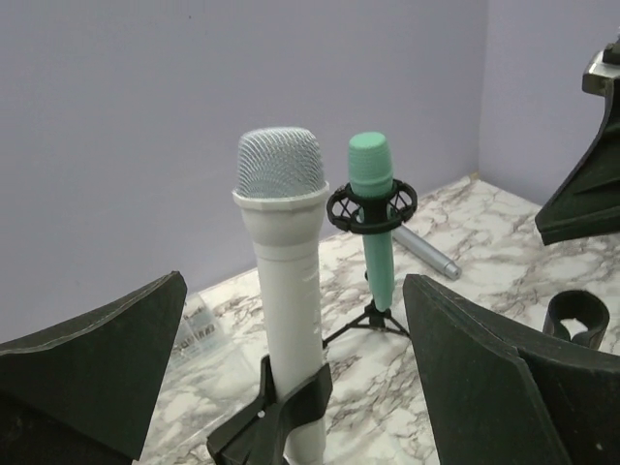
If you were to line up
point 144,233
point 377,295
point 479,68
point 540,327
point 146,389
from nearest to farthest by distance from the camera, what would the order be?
point 146,389, point 377,295, point 540,327, point 144,233, point 479,68

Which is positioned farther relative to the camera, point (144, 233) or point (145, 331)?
point (144, 233)

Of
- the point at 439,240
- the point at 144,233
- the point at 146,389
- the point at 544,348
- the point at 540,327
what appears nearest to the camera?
the point at 544,348

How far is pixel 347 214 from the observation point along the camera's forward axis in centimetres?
39.8

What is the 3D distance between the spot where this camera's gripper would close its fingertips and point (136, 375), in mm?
64

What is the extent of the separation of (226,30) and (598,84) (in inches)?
20.68

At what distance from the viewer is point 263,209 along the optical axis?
0.18 meters

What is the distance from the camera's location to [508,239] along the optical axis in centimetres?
77.5

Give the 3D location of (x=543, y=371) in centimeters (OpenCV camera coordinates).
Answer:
(3.8, 2.2, 6.1)

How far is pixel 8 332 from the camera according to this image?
2.238ft

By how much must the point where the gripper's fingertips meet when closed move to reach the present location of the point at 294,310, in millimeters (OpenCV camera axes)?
(-4, 22, 60)

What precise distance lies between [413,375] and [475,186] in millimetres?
593

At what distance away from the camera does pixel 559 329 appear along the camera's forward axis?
31.3cm

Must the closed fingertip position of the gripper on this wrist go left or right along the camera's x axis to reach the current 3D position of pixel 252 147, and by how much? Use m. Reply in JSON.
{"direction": "left", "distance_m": 0.022}

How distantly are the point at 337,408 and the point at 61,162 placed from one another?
570 millimetres

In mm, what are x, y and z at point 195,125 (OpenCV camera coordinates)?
(-205, -195, 662)

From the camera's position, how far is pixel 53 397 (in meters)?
0.07

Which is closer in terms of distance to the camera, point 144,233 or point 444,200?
point 144,233

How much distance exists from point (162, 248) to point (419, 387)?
0.53 meters

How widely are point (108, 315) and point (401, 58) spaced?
819 mm

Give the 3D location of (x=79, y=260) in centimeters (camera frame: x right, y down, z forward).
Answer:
(-42.0, 4.1, 67.9)

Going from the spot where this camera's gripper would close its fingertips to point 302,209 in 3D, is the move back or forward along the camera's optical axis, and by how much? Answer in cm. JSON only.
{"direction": "forward", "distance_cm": 3.4}

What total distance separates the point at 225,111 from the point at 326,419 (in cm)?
53.1

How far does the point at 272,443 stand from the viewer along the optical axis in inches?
7.75

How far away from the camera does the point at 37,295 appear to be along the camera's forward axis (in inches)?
26.59

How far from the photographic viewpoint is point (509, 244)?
0.76 meters

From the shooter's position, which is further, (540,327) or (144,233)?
(144,233)
